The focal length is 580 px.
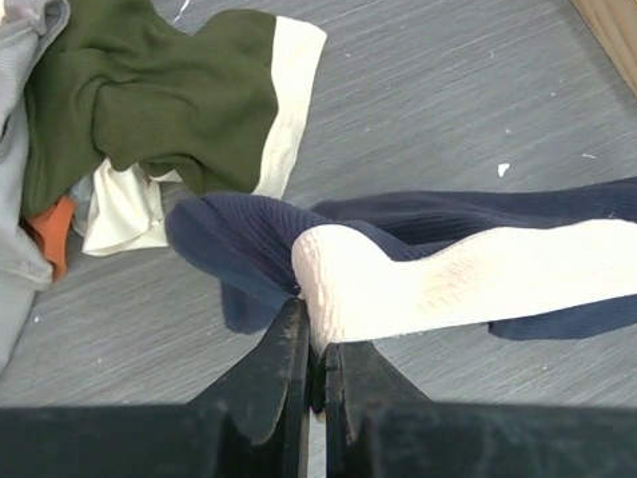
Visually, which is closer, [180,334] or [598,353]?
[180,334]

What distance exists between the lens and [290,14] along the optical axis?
0.39 m

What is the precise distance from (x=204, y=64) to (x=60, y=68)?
2.92 inches

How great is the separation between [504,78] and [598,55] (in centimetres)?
7.6

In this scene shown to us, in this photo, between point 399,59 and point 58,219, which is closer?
point 58,219

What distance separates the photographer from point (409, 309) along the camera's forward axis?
122mm

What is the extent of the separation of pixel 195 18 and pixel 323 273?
0.31m

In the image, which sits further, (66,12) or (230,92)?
(230,92)

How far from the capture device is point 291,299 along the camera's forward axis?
0.14 m

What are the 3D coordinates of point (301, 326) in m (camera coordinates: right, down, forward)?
(-0.004, 0.018, 0.118)

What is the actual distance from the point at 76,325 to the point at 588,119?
369 millimetres

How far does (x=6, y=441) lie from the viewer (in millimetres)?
33

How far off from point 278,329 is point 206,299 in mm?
255

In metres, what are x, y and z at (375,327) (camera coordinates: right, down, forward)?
(0.011, 0.018, 0.114)

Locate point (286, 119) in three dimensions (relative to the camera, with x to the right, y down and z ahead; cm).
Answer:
(-2.0, -7.6, 36.6)

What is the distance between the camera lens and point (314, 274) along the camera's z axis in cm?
12.8

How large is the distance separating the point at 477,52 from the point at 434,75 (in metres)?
0.04

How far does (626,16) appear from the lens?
38.0 centimetres

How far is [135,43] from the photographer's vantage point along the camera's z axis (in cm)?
31.8

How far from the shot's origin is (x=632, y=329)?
0.39 m

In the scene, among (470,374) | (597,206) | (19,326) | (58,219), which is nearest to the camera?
(597,206)

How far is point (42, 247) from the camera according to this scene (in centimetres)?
32.7

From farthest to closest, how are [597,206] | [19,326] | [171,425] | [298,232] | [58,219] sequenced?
[19,326], [58,219], [597,206], [298,232], [171,425]
